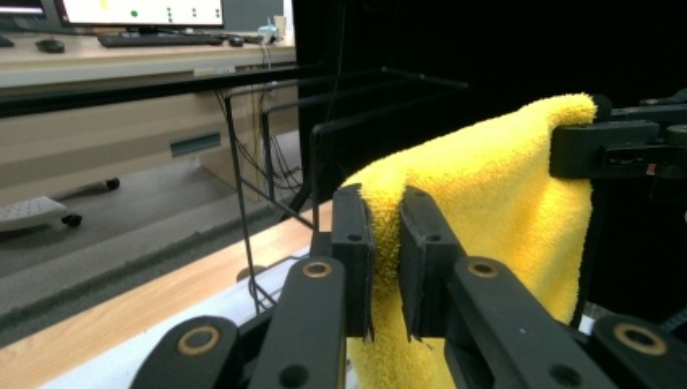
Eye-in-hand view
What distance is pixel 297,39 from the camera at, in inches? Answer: Around 52.2 inches.
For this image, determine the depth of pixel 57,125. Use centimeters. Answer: Roughly 110.7 centimeters from the viewpoint.
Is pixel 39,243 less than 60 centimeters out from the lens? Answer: No
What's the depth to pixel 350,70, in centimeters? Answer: Its depth is about 140.2 centimeters.
